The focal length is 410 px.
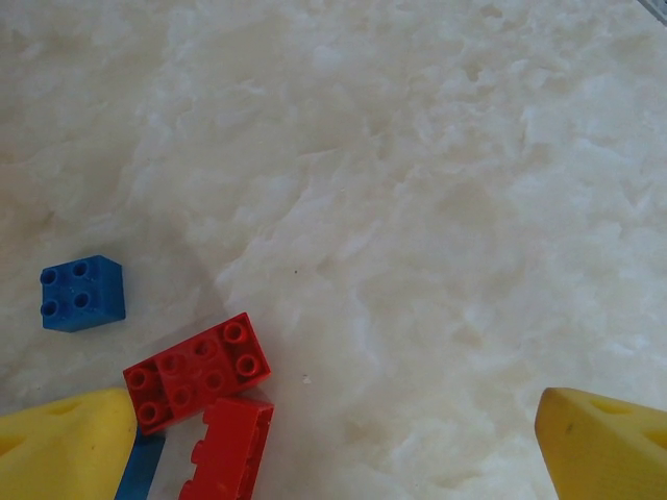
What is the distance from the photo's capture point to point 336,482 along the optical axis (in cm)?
18.6

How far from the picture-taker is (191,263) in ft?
0.733

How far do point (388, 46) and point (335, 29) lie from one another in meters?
0.037

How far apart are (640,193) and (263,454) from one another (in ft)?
0.772

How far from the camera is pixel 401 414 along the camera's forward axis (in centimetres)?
19.3

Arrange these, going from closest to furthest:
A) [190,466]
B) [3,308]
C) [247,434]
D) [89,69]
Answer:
[247,434] → [190,466] → [3,308] → [89,69]

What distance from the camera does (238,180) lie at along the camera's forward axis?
0.775 ft

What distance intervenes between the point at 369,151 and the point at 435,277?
3.20 inches

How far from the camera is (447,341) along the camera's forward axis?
201 millimetres

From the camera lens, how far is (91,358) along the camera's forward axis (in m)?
0.212

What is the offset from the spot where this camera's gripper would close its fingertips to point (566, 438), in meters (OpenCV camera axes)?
(0.048, 0.003, -0.009)

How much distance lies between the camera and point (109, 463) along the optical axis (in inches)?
3.38

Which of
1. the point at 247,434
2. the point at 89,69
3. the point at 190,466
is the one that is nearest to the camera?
the point at 247,434

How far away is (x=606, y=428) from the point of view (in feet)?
0.237

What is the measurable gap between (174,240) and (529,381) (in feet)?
0.648

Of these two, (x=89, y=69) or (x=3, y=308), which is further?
(x=89, y=69)

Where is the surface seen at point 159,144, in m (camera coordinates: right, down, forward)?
(-0.106, -0.067, 0.248)

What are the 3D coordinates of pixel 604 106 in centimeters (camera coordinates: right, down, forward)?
(15.6, -8.5, 23.3)

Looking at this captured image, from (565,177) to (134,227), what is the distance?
0.241 meters

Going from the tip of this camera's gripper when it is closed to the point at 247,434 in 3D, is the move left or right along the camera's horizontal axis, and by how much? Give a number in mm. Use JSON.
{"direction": "left", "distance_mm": 36}

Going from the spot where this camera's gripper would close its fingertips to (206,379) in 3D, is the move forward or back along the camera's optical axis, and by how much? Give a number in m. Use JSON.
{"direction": "forward", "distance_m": 0.090}

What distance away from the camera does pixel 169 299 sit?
21.8 cm

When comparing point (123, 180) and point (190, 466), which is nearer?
point (190, 466)

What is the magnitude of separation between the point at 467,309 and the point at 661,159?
13.7 centimetres

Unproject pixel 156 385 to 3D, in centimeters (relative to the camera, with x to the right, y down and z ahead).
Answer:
(-8.2, 6.1, 18.9)

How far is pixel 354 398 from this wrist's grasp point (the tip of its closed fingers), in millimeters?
109

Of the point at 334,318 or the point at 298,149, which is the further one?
the point at 298,149
